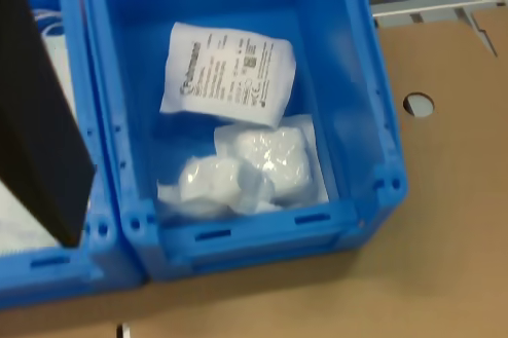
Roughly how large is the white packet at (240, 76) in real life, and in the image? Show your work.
Real size ≈ 8.5 cm
Edges: (165, 66), (292, 83)
Size in the image = sqrt((292 - 165)^2 + (83 - 66)^2) = 128 px
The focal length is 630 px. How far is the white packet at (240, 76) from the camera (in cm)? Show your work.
Depth = focal length * real size / size in the image = 630 * 8.5 / 128 = 41.8 cm
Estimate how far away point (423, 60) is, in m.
0.52
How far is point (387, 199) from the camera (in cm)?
32.6
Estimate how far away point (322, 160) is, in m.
0.43
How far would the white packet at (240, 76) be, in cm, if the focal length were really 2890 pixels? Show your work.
Depth = focal length * real size / size in the image = 2890 * 8.5 / 128 = 191.9 cm
